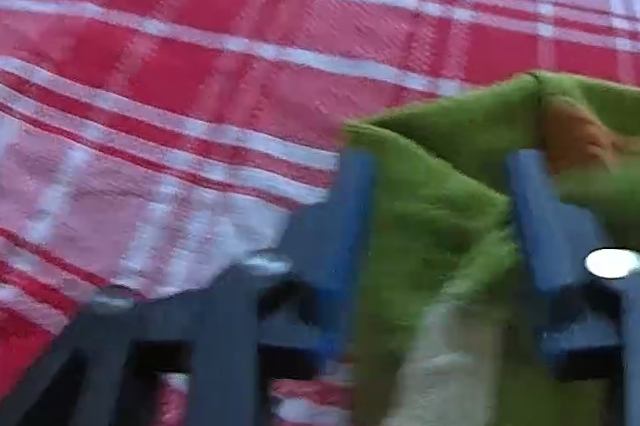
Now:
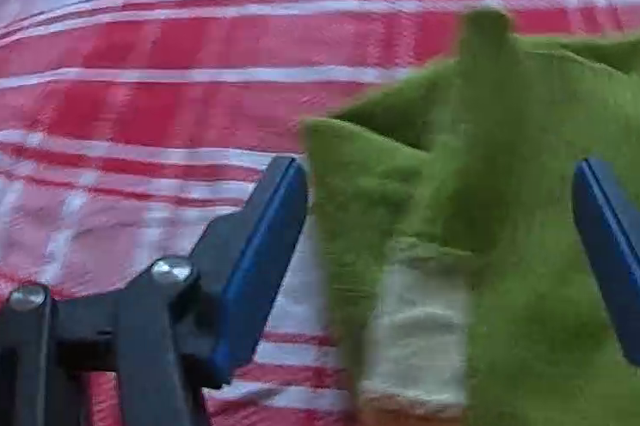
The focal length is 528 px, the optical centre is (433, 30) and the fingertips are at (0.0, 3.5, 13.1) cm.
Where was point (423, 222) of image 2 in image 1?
[469, 262]
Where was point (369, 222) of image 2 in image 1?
[409, 248]
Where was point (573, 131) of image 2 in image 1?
[616, 183]
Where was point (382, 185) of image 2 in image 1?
[427, 210]
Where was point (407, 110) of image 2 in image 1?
[456, 133]
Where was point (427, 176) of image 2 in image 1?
[476, 211]
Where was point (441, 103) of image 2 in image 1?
[494, 133]
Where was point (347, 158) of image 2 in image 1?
[397, 175]
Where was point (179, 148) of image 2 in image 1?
[200, 120]
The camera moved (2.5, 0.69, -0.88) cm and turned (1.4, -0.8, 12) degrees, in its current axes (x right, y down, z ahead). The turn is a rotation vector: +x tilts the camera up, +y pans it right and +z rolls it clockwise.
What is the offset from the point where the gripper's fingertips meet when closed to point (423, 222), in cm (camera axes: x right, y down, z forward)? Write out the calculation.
Same point in image 1: (469, 262)
Lens distortion: large, but it has little effect on this depth
Corrected for the turn = (469, 262) rotated by (-1.4, 0.8, -12) degrees = (526, 264)
Parallax in x = 526 - 423 = 103 px
Pixels from centre = 526 - 433 = 93 px
Depth = (focal length × move right - pixels from centre × move ahead) / parallax = (528 × 2.5 - 93 × (-0.88)) / 103 = (1320 - (-81.84)) / 103 = 1401.84 / 103 = 13.6 cm
Right of the camera ≈ -0.3 cm
Down from the camera ≈ 5.2 cm
From the fingertips = (right, down, depth) - fingertips = (-0.3, 5.2, 13.6) - (0.0, 3.5, 13.1) = (-0.3, 1.7, 0.5) cm
Between the fingers? no
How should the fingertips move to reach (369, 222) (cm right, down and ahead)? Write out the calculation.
Same point in image 1: (409, 248)
Lens distortion: large, but it has little effect on this depth
Corrected for the turn = (409, 248) rotated by (-1.4, 0.8, -12) degrees = (464, 263)
Parallax in x = 464 - 369 = 95 px
Pixels from centre = 464 - 433 = 31 px
Depth = (focal length × move right - pixels from centre × move ahead) / parallax = (528 × 2.5 - 31 × (-0.88)) / 95 = (1320 - (-27.28)) / 95 = 1347.28 / 95 = 14.2 cm
Right of the camera ≈ -1.8 cm
Down from the camera ≈ 5.5 cm
From the fingertips = (right, down, depth) - fingertips = (-1.8, 5.5, 14.2) - (0.0, 3.5, 13.1) = (-1.8, 2.0, 1.1) cm
Between the fingers? no
